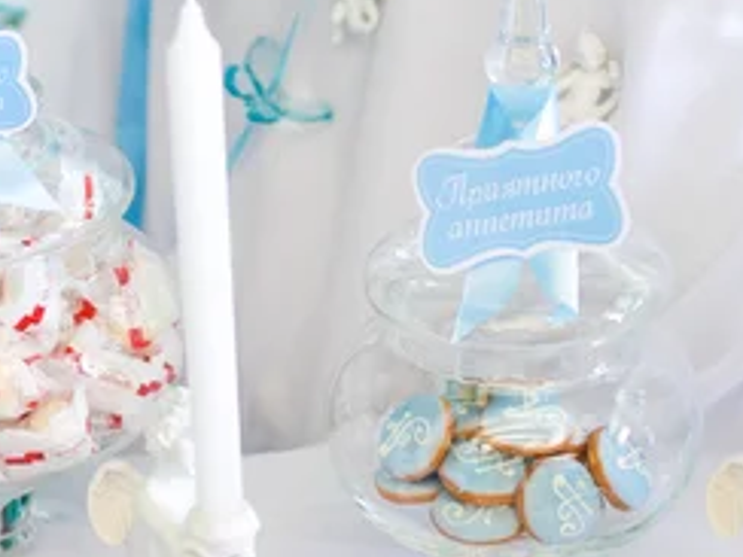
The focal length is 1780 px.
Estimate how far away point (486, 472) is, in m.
1.025
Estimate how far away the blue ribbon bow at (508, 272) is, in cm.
97.0
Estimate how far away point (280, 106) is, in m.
1.521
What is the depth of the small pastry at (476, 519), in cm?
103.8
